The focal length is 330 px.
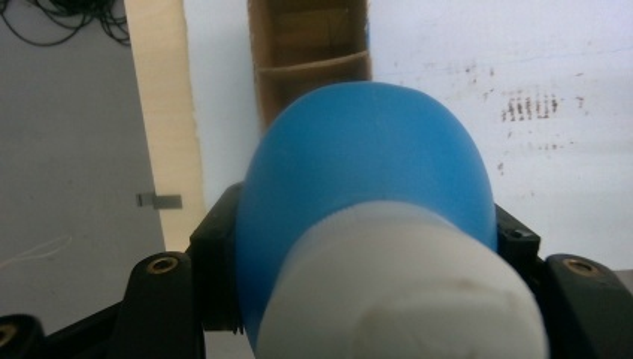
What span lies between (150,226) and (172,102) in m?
0.883

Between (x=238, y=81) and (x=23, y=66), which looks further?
(x=23, y=66)

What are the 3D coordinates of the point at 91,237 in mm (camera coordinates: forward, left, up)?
(1212, 848, -215)

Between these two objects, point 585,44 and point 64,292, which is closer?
point 585,44

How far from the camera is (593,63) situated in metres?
0.416

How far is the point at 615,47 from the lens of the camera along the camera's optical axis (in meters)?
0.412

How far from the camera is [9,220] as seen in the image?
1.217m

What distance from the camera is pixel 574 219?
1.474 ft

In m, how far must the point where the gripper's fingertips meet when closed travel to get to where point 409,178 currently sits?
0.036

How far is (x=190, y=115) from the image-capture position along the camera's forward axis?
1.519ft

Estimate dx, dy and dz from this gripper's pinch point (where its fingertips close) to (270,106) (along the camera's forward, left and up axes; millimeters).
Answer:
(175, 51, 72)

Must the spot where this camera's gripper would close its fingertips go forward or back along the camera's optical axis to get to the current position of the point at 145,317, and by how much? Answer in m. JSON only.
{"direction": "back", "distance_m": 0.050}

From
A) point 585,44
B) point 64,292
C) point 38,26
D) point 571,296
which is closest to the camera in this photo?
point 571,296

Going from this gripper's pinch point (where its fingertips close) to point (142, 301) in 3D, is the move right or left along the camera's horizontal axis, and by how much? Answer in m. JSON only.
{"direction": "left", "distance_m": 0.047}

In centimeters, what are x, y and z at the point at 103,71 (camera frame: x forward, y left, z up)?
(111.7, 74.1, 37.8)

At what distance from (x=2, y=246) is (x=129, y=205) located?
54.3cm

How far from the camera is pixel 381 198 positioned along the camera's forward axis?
7.9cm

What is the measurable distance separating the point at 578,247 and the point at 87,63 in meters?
1.432

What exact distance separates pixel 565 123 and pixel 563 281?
1.514 feet

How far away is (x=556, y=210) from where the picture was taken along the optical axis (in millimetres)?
448

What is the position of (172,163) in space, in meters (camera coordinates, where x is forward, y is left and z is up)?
(0.479, 0.214, 0.024)

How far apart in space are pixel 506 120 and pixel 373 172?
16.99 inches

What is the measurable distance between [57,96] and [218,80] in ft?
3.463

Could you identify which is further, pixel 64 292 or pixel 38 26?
pixel 64 292

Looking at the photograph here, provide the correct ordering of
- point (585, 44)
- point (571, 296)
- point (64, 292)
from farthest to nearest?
point (64, 292) > point (585, 44) > point (571, 296)

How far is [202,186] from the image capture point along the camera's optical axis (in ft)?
1.576

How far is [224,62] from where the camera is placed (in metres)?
0.443
